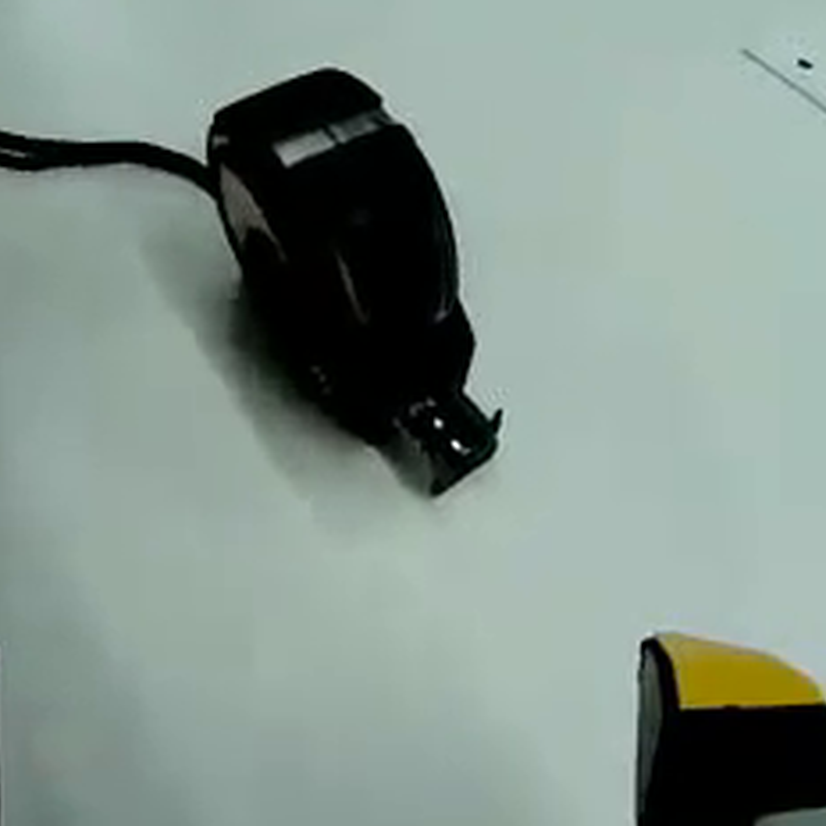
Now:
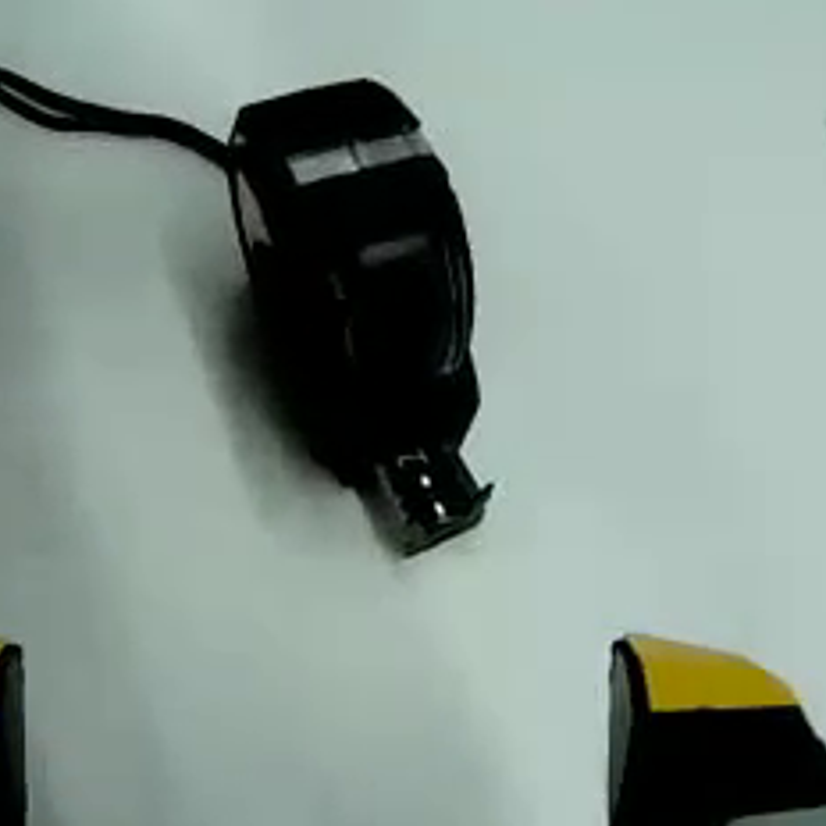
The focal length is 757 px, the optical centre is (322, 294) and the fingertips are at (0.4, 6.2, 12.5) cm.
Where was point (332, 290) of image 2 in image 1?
[335, 260]
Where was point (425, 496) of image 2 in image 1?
[442, 437]
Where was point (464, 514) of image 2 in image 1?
[481, 445]
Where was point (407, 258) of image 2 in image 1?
[388, 217]
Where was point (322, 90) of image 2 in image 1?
[290, 83]
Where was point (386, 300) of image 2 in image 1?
[382, 255]
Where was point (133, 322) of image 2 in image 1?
[130, 333]
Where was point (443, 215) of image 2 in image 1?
[418, 175]
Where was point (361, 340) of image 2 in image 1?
[366, 298]
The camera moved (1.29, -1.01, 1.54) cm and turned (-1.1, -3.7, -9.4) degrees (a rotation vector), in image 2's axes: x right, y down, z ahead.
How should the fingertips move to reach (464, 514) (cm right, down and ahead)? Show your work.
Same point in image 1: (481, 445)
Lens distortion: small
Without the rotation = (481, 445) rotated by (1.1, 3.7, 9.4) degrees = (506, 460)
Disparity in y = 460 − 514 = -54 px
Pixels from centre = 460 − 294 = 166 px
Depth = (focal length × move down − pixels from centre × move ahead) ÷ disparity = (757 × (-1.01) − 166 × 1.54) ÷ (-54) = (-764.57 − 255.64) ÷ (-54) = -1020.21 ÷ (-54) = 18.9 cm
Right of the camera ≈ 3.7 cm
Down from the camera ≈ 5.7 cm
From the fingertips = (right, down, depth) − fingertips = (3.7, 5.7, 18.9) − (0.4, 6.2, 12.5) = (3.3, -0.5, 6.4) cm
Between the fingers? no
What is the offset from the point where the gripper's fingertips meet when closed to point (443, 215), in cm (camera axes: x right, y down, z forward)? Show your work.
Same point in image 1: (418, 175)
Lens distortion: small
Without the rotation = (418, 175) rotated by (1.1, 3.7, 9.4) degrees = (488, 180)
Disparity in x = 488 − 443 = 45 px
Pixels from centre = 488 − 322 = 166 px
Depth = (focal length × move right − pixels from centre × move ahead) ÷ disparity = (757 × 1.29 − 166 × 1.54) ÷ 45 = (976.53 − 255.64) ÷ 45 = 720.89 ÷ 45 = 16.0 cm
Right of the camera = (x − centre x) × depth ÷ focal length = (443 − 322) × 16.0 ÷ 757 = 2.6 cm
Down from the camera = (y − centre y) × depth ÷ focal length = (215 − 294) × 16.0 ÷ 757 = -1.7 cm
From the fingertips = (right, down, depth) − fingertips = (2.6, -1.7, 16.0) − (0.4, 6.2, 12.5) = (2.2, -7.9, 3.5) cm
Between the fingers? no
